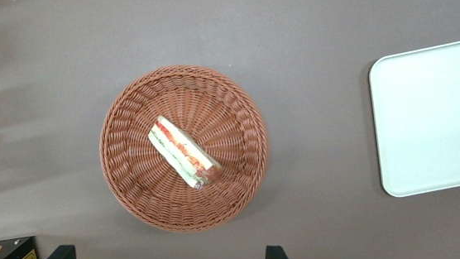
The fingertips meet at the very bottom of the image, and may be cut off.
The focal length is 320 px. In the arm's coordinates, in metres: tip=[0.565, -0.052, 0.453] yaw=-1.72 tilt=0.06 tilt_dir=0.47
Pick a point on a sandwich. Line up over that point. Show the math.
Sandwich: pixel (183, 152)
Spot straight below the gripper: (196, 156)
Offset right in the picture ≈ -0.022 m
Offset up in the picture ≈ 0.005 m
Picture right, in the arm's axes = (cos(yaw), sin(yaw)) = (cos(-1.72), sin(-1.72)) = (-0.149, -0.989)
Picture up, in the arm's axes = (-sin(yaw), cos(yaw)) = (0.989, -0.149)
Move = offset right × picture right + offset up × picture up = -0.022 × (-0.149, -0.989) + 0.005 × (0.989, -0.149) = (0.008, 0.021) m
Target = tip + move = (0.565, -0.052) + (0.008, 0.021) = (0.573, -0.031) m
Length of the move = √(0.008² + 0.021²) = 0.022 m
Lined up already (within 0.02 m)? 0.022 ≥ 0.02, so no
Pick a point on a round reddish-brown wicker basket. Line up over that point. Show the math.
Round reddish-brown wicker basket: pixel (121, 169)
Spot straight below the gripper: (196, 156)
Offset right in the picture ≈ -0.143 m
Offset up in the picture ≈ -0.034 m
Picture right, in the arm's axes = (cos(yaw), sin(yaw)) = (cos(-1.72), sin(-1.72)) = (-0.149, -0.989)
Picture up, in the arm's axes = (-sin(yaw), cos(yaw)) = (0.989, -0.149)
Move = offset right × picture right + offset up × picture up = -0.143 × (-0.149, -0.989) + (-0.034) × (0.989, -0.149) = (-0.012, 0.146) m
Target = tip + move = (0.565, -0.052) + (-0.012, 0.146) = (0.553, 0.094) m
Length of the move = √((-0.012)² + 0.146²) = 0.146 m
Lined up already (within 0.02 m)? 0.146 ≥ 0.02, so no
